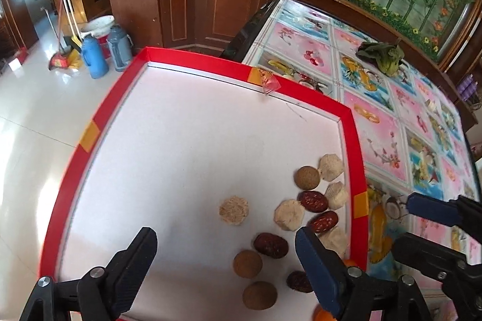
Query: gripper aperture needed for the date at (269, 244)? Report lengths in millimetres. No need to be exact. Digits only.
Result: 18
